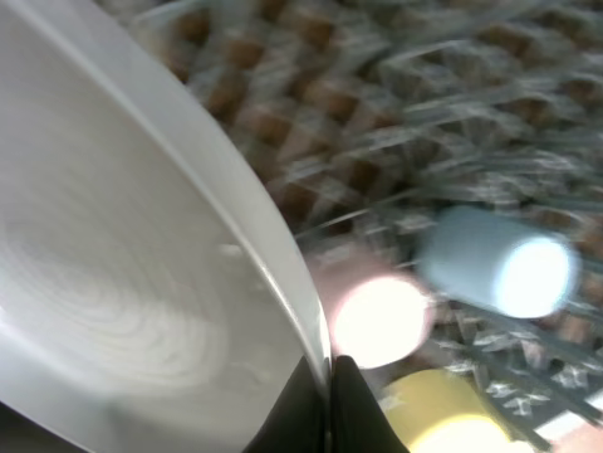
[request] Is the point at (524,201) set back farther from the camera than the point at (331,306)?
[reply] Yep
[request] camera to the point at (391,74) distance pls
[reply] 314 millimetres
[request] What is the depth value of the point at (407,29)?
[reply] 309 millimetres
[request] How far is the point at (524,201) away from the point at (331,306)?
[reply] 227 millimetres
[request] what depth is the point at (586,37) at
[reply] 338 millimetres
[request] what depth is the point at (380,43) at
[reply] 308 millimetres
